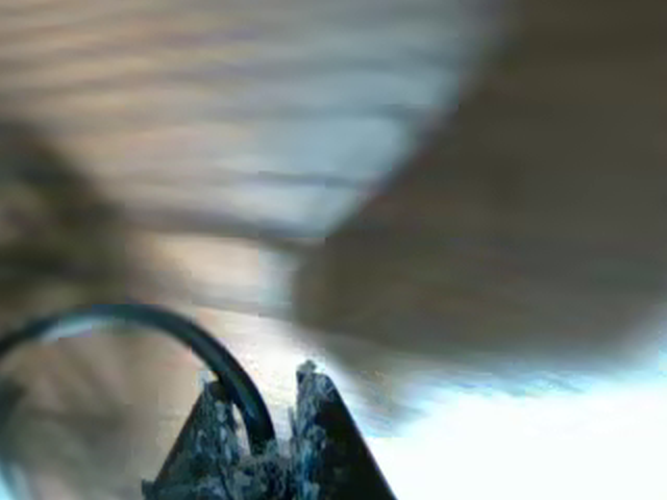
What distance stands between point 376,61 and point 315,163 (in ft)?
0.052

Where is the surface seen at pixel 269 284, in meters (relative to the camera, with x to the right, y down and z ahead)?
(-0.010, 0.005, 0.100)

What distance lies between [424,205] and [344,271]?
0.051ft

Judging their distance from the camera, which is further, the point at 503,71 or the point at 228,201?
the point at 228,201

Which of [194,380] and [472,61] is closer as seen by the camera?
[472,61]

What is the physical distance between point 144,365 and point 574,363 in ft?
0.236

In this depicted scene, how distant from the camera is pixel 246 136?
9.0 centimetres

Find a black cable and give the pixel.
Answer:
(138, 315)

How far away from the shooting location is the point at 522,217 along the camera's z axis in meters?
0.081

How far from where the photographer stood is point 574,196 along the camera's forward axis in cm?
7.8

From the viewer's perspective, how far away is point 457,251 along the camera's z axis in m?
0.086

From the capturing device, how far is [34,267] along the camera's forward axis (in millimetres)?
121

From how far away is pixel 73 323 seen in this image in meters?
0.124

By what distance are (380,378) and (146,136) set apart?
49mm

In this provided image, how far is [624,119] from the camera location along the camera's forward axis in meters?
0.072

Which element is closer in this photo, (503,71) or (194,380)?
(503,71)

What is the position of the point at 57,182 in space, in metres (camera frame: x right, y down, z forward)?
(-0.046, -0.011, 0.108)

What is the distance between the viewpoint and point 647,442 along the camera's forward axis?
89 mm
